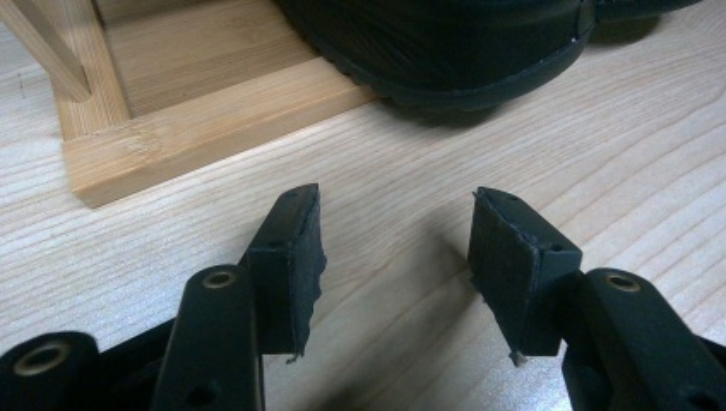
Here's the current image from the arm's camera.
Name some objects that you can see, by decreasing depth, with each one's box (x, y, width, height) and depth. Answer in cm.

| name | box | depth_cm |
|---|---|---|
| wooden shoe rack | [0, 0, 373, 207] | 13.1 |
| black shoe | [277, 0, 422, 110] | 10.4 |

